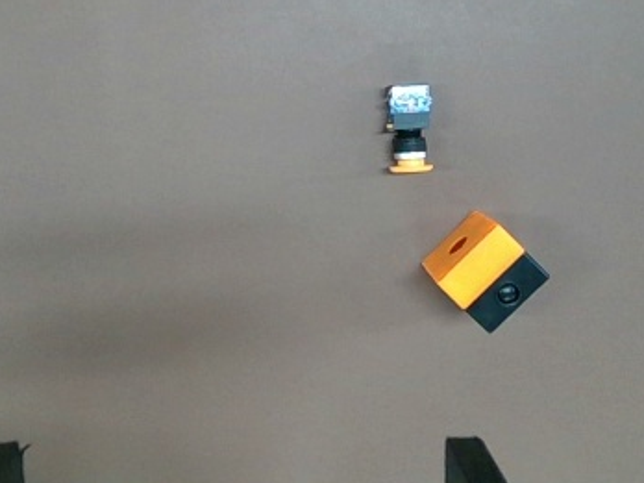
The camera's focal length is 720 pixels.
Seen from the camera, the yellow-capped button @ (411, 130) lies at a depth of 632 millimeters.
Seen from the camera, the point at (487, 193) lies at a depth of 670 millimeters.
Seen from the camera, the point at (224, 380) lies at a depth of 696 millimeters.
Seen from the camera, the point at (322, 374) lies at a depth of 700 millimeters.
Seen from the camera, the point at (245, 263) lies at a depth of 672 millimeters.
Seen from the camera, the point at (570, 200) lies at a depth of 676 millimeters.
